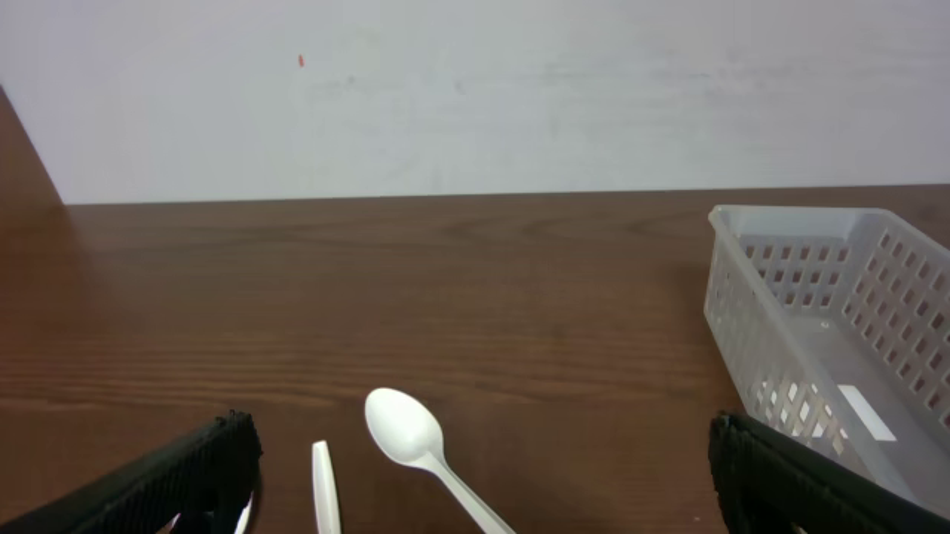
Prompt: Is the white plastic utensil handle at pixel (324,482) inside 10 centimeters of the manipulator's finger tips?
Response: no

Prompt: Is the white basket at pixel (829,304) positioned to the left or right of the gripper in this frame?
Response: right

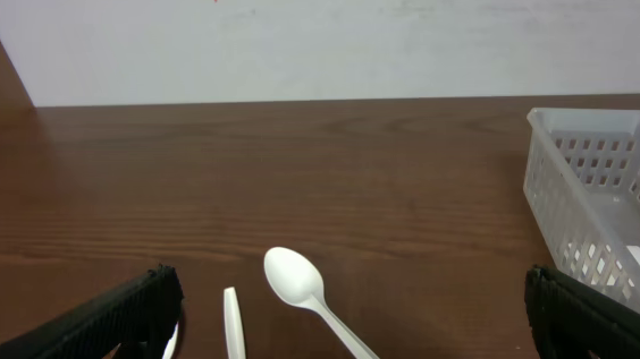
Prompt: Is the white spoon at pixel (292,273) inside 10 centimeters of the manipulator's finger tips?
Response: no

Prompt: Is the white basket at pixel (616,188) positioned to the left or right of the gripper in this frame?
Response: right

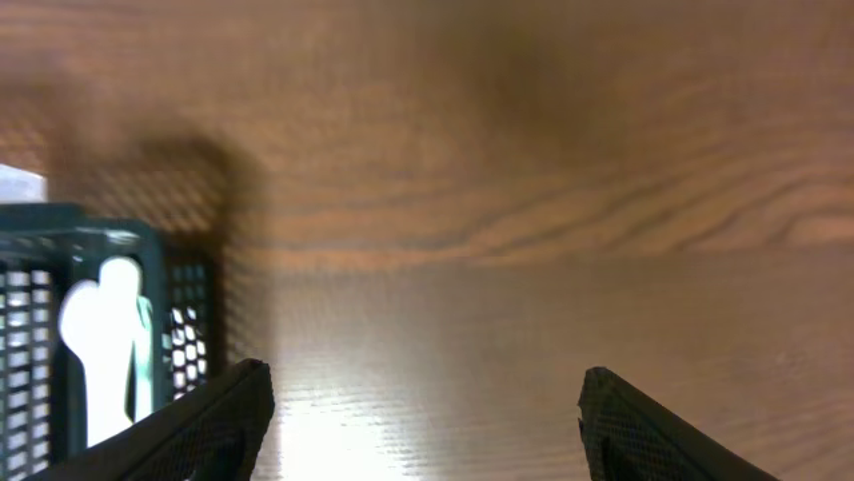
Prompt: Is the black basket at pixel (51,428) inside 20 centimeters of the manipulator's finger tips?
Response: no

